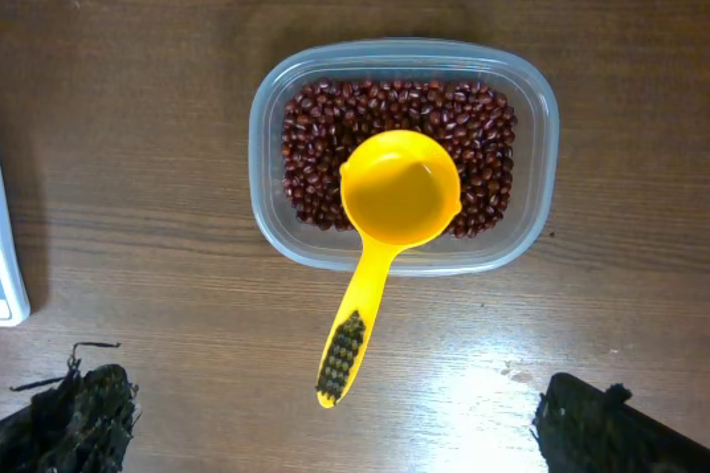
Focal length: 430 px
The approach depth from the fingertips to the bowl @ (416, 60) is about 16.3 cm.
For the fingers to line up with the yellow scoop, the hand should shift 3.2 cm to the right.
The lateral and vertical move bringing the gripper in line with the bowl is 3.7 cm to the right and 6.1 cm up.
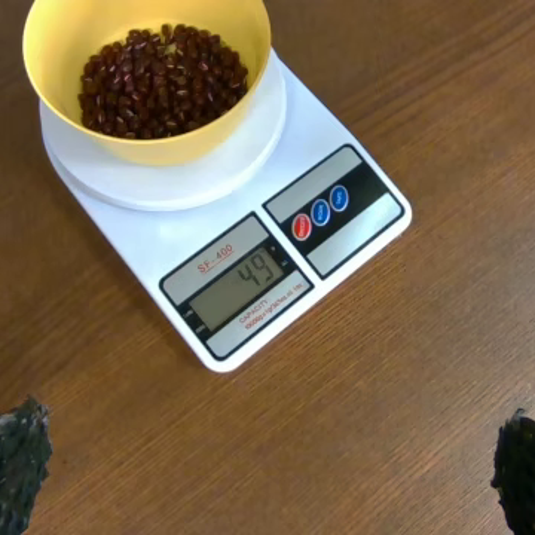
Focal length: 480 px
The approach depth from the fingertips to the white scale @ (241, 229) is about 18.5 cm.
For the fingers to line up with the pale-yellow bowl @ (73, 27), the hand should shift 11.0 cm to the left.
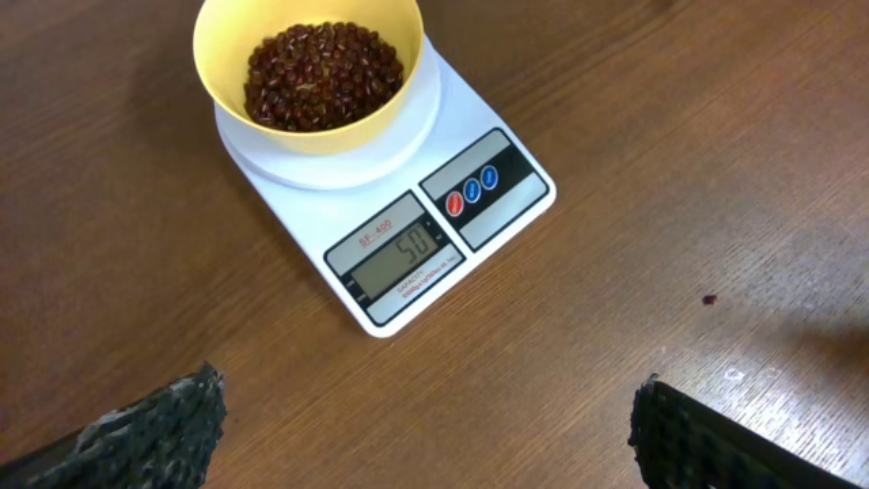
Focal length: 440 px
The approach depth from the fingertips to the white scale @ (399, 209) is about 18.3 cm.
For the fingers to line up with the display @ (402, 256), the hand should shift 1.9 cm to the left.
